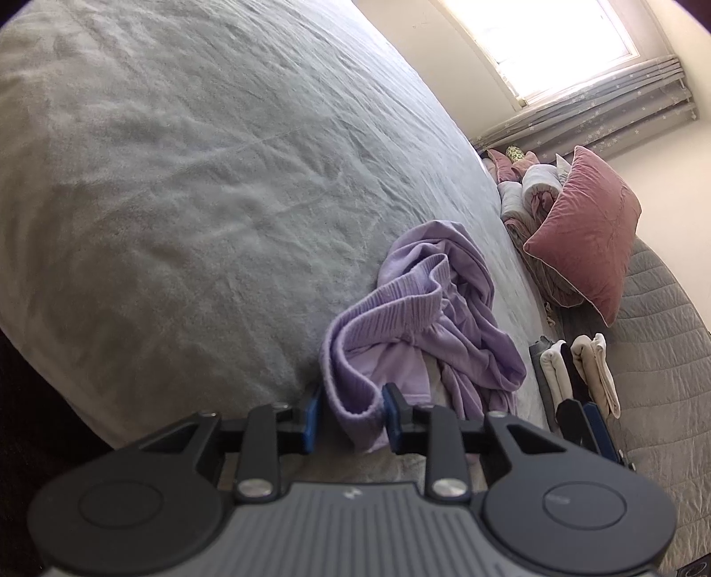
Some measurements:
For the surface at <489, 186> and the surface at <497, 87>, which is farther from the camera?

surface at <497, 87>

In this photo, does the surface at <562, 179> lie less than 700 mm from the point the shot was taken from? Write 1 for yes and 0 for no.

0

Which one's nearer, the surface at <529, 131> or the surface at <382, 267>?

surface at <382, 267>

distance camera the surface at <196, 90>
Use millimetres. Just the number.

164

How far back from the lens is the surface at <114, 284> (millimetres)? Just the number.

102

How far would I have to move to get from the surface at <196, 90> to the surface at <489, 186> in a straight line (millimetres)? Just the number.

1319

